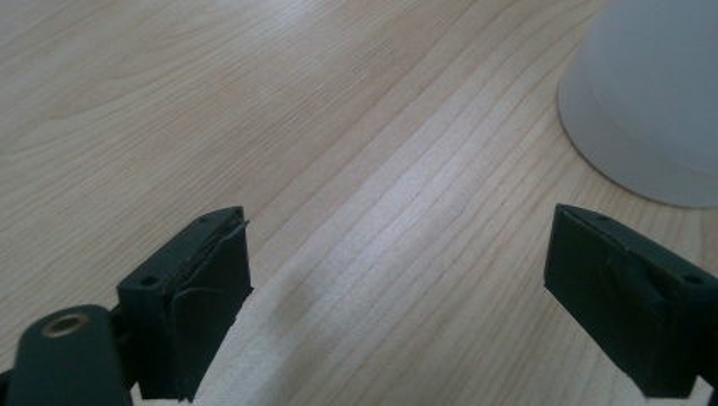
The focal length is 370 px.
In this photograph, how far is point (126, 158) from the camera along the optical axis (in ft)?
0.488

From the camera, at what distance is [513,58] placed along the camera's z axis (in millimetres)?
162

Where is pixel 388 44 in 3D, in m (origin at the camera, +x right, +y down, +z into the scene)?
(0.014, -0.072, 0.167)

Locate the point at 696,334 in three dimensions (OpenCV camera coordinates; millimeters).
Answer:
(58, 22, 62)

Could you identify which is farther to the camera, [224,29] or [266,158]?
[224,29]

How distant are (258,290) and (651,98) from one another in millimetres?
142

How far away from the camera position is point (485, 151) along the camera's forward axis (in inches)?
5.70

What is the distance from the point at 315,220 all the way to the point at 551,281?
0.258ft

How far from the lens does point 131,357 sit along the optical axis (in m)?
0.064

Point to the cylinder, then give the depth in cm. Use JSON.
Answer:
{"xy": [652, 93], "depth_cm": 11.4}

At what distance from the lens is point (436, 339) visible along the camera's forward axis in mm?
119

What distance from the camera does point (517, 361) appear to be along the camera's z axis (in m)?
0.115

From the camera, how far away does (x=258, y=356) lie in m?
0.118

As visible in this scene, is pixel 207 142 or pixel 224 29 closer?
pixel 207 142

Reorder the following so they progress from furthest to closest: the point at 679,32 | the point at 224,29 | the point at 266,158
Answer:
1. the point at 224,29
2. the point at 266,158
3. the point at 679,32

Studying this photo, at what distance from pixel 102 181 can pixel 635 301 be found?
17.4 cm

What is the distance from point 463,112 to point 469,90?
1.2 centimetres

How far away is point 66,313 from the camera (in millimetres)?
63
